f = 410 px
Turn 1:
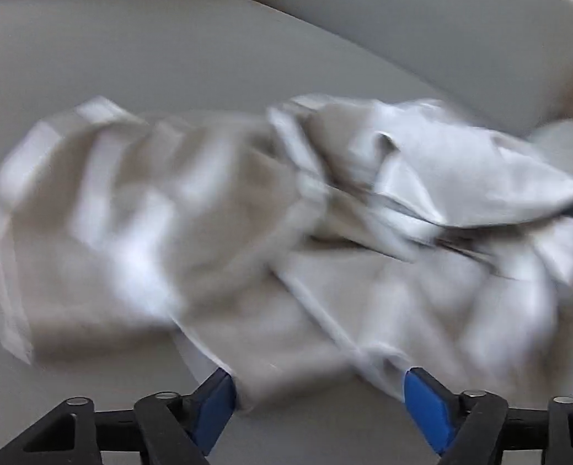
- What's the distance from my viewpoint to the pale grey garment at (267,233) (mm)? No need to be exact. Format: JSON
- {"estimate_mm": 211}
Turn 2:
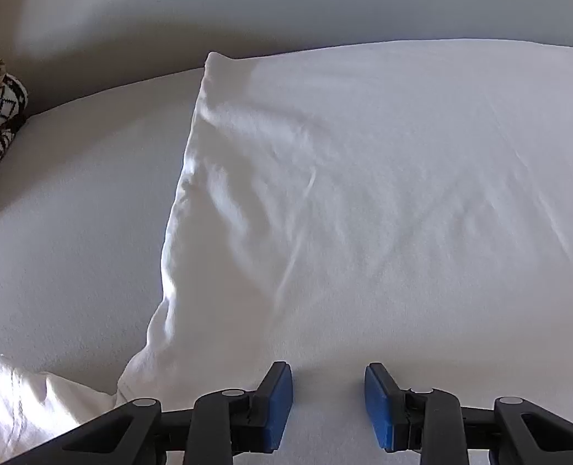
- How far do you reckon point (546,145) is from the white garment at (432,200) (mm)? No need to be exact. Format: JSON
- {"estimate_mm": 105}
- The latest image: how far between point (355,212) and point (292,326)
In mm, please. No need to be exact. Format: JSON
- {"estimate_mm": 74}
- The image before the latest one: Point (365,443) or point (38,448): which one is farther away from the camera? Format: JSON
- {"estimate": "point (365,443)"}
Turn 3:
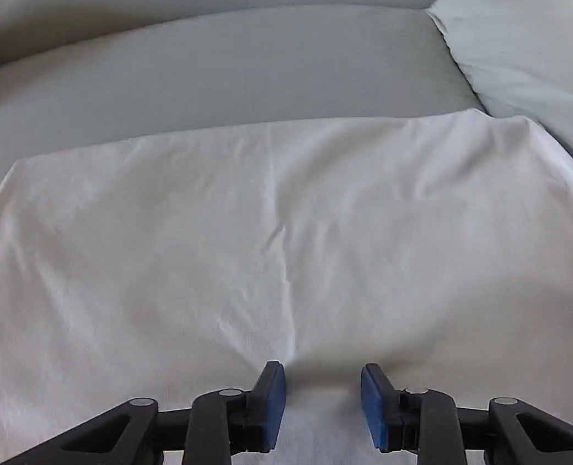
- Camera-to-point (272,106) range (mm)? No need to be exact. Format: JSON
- {"estimate_mm": 334}
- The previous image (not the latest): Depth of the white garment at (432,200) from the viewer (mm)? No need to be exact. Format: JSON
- {"estimate_mm": 214}
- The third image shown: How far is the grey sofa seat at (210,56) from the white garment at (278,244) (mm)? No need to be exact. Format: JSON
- {"estimate_mm": 271}
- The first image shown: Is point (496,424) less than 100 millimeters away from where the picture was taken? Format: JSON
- {"estimate": true}
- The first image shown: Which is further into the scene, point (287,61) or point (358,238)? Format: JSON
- {"estimate": "point (287,61)"}
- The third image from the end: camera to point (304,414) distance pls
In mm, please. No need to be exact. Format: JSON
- {"estimate_mm": 182}
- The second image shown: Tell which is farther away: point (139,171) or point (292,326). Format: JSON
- {"estimate": "point (139,171)"}
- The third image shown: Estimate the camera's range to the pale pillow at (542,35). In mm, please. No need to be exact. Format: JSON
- {"estimate_mm": 363}
